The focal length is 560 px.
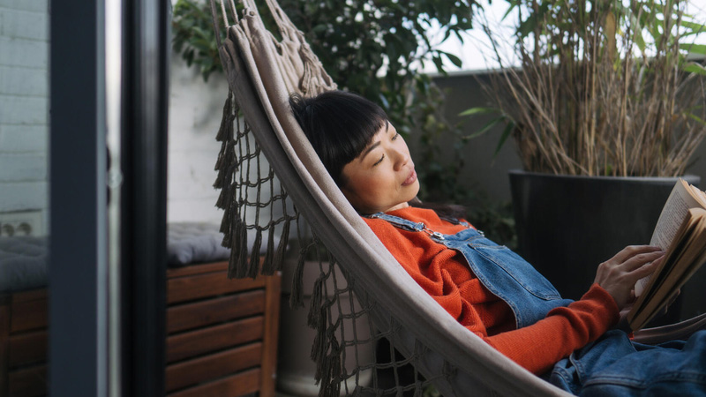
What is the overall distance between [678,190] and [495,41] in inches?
35.7

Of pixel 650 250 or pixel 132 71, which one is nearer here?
pixel 650 250

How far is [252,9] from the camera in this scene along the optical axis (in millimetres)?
1156

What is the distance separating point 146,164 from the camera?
43.6 inches

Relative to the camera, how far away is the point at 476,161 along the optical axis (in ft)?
8.66

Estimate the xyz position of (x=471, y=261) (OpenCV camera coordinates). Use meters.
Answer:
(0.20, 0.10, 0.93)

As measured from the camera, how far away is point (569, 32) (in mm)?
1572

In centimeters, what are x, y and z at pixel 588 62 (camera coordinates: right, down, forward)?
(64, -37, 153)

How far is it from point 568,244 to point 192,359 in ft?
3.51

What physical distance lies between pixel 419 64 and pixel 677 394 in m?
1.63

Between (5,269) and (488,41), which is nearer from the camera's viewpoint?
(5,269)

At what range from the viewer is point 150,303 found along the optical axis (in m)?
1.15

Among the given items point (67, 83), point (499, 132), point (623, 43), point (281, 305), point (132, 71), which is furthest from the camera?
point (499, 132)

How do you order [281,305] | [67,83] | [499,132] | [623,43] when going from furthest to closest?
[499,132] → [281,305] → [623,43] → [67,83]

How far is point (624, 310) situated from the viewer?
954mm

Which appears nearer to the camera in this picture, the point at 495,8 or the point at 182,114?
the point at 495,8

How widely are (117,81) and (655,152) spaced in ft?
4.45

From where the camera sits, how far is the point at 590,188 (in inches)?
57.5

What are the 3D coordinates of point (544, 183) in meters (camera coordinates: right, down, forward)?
(0.53, -0.04, 1.54)

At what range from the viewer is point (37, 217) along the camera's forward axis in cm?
85

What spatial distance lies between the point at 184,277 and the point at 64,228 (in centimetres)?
73

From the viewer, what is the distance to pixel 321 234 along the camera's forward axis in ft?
2.85

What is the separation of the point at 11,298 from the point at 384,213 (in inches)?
24.8
